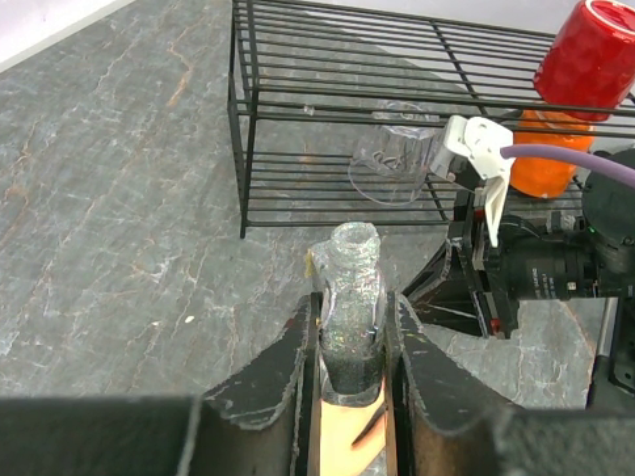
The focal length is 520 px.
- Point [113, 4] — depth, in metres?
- 0.707 metres
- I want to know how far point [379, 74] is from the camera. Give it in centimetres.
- 70.9 centimetres
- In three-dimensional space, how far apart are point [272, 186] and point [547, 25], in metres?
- 0.432 metres
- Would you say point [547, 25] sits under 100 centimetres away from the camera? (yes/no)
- Yes
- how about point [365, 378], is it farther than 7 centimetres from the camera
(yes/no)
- Yes
